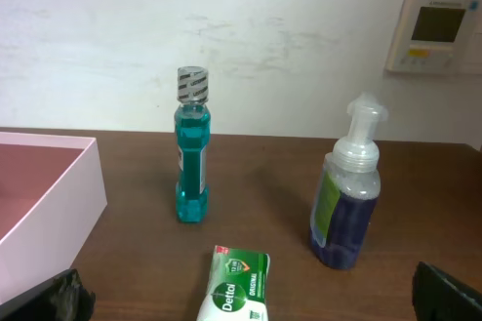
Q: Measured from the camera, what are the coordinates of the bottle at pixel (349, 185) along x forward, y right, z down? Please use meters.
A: (0.295, 0.107, 0.014)
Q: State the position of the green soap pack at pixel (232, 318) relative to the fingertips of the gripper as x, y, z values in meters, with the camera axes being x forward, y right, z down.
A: (0.148, -0.002, 0.079)
